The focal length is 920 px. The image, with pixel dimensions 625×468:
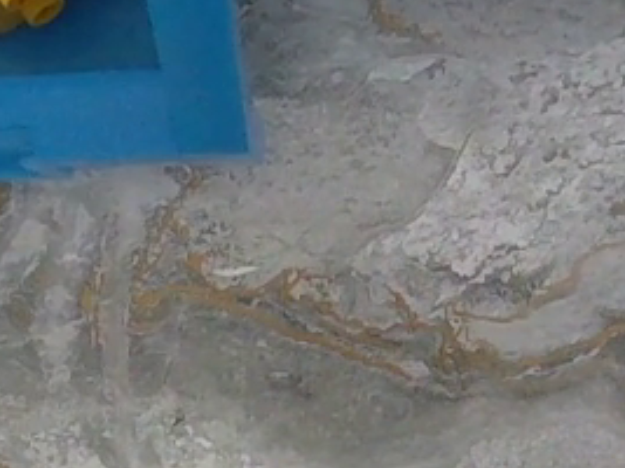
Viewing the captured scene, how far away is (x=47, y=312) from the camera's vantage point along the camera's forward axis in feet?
0.70

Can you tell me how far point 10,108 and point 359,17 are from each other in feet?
0.28

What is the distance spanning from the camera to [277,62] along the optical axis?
21.3 centimetres

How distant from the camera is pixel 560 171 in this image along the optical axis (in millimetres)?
212

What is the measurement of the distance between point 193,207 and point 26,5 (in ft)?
0.19

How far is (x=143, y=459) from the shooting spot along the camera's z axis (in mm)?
213

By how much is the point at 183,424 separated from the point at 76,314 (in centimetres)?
3.7

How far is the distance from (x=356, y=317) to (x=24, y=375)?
8.1 centimetres

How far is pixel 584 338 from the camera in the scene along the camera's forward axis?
8.31 inches

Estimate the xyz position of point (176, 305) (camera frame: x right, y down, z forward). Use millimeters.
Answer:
(-32, 17, 213)

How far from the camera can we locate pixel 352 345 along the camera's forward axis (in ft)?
0.70

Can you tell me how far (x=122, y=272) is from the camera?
214 mm

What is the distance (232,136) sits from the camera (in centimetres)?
15.5

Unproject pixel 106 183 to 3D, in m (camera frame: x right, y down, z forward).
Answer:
(-0.049, -0.012, 0.214)

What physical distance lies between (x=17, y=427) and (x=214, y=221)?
0.07 metres

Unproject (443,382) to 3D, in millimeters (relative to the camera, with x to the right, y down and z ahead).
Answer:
(30, 34, 212)

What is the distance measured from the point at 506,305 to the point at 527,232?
17 millimetres

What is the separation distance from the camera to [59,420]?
0.701 feet
